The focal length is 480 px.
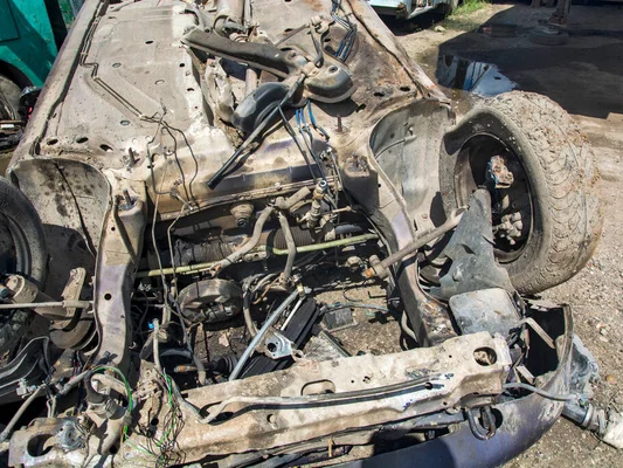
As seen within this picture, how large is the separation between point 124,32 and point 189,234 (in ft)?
7.56

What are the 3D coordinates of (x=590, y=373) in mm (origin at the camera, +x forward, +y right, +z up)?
(2533, 1486, -743)

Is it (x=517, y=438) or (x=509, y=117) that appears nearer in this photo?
(x=517, y=438)

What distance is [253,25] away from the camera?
3774mm

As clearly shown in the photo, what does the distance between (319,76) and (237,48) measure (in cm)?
68

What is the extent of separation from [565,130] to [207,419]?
213 centimetres

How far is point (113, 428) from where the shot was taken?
1.74 m

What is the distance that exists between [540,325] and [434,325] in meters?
0.60

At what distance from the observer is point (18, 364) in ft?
6.70

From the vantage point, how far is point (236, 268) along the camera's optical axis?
3104mm

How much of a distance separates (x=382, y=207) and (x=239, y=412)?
1.40 meters

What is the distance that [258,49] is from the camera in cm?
315

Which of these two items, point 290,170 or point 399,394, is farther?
point 290,170

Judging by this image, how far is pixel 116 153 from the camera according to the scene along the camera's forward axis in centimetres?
284

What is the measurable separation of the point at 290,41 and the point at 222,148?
1.38 m

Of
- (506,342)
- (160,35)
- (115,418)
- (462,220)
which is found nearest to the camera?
(115,418)

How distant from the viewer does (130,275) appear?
2489 millimetres

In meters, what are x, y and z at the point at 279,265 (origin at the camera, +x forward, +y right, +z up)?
(3.13, -0.21, -0.20)

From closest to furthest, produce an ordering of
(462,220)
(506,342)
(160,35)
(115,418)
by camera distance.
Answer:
(115,418), (506,342), (462,220), (160,35)

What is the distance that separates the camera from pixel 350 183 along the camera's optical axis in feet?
8.69

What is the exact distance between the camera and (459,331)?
223 cm

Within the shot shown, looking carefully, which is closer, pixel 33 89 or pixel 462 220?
pixel 462 220

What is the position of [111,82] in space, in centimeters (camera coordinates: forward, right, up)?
(343, -144, 109)
